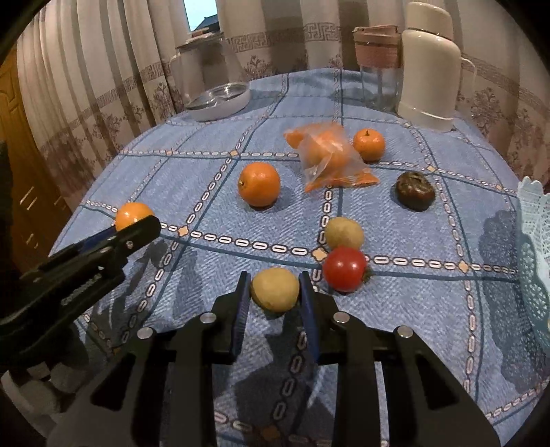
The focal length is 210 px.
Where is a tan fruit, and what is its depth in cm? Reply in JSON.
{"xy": [274, 290], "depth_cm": 10.7}
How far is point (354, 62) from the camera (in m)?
0.405
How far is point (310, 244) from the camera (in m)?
0.163
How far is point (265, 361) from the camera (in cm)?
10.9
